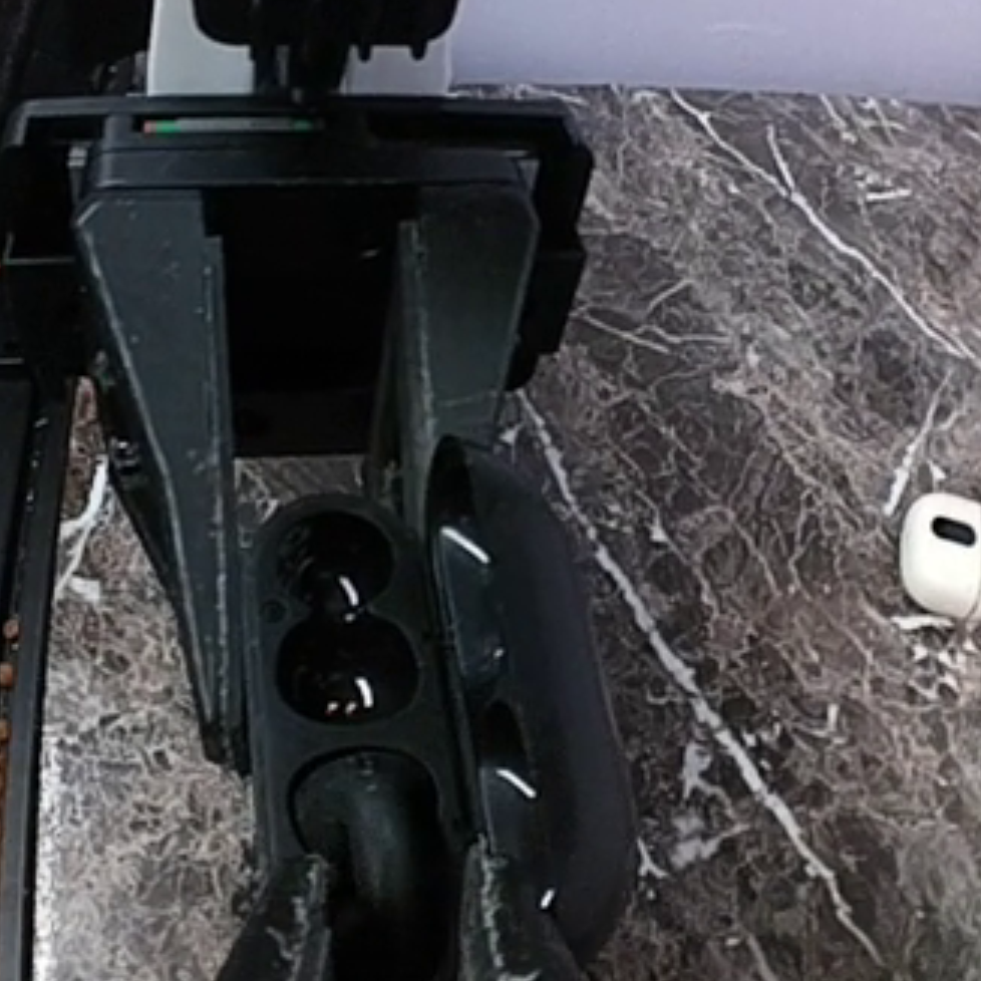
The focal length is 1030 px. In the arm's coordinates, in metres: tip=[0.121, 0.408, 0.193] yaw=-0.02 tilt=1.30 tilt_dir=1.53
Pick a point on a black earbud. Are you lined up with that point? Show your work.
Black earbud: at (383, 829)
Going straight down, the gripper lands at: (396, 901)
Gap right in the picture ≈ -0.001 m
Gap up in the picture ≈ 0.007 m
Picture right, in the arm's axes = (cos(yaw), sin(yaw)) = (cos(-0.02), sin(-0.02)) = (1.000, -0.020)
Picture up, in the arm's axes = (-sin(yaw), cos(yaw)) = (0.020, 1.000)
Move = gap right × picture right + gap up × picture up = -0.001 × (1.000, -0.020) + 0.007 × (0.020, 1.000) = (-0.001, 0.007) m
Goal = tip + move = (0.121, 0.408) + (-0.001, 0.007) = (0.120, 0.415) m
Length of the move = √((-0.001)² + 0.007²) = 0.007 m
Lined up (within 0.02 m)? 0.007 < 0.02, so yes
